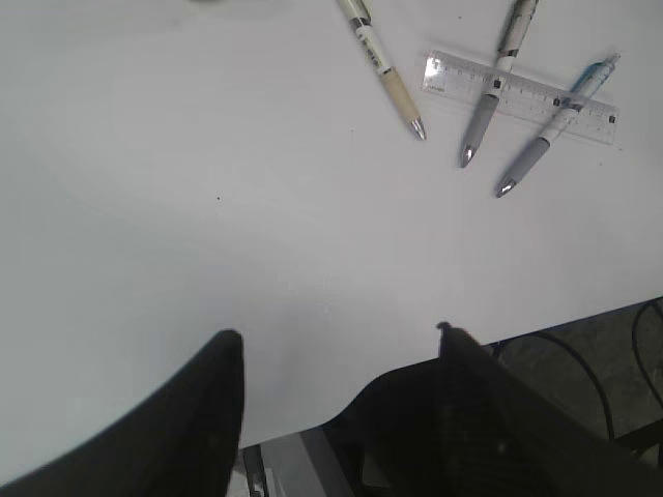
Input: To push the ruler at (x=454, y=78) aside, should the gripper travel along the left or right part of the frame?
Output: right
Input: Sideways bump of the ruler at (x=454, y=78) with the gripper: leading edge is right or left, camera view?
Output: right
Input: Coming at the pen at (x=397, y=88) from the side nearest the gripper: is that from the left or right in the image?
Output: left
